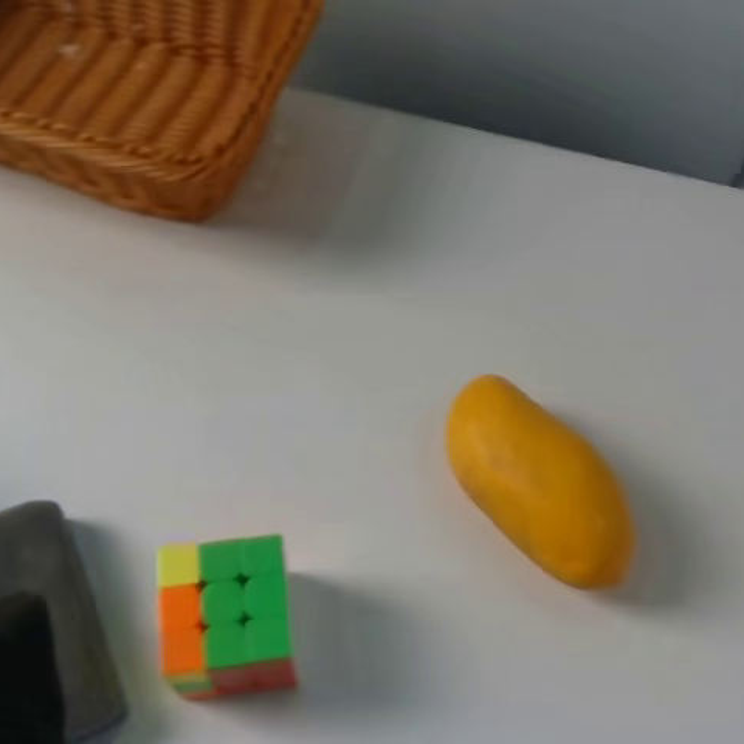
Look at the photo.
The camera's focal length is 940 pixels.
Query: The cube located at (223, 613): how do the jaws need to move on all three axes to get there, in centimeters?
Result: left: 6.8 cm / down: 17.2 cm / forward: 23.0 cm
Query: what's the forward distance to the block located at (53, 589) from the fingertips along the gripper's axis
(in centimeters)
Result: 26.4 cm
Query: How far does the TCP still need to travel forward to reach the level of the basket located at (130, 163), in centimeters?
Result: 38.4 cm
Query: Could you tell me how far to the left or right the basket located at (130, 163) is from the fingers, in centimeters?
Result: left: 12.4 cm
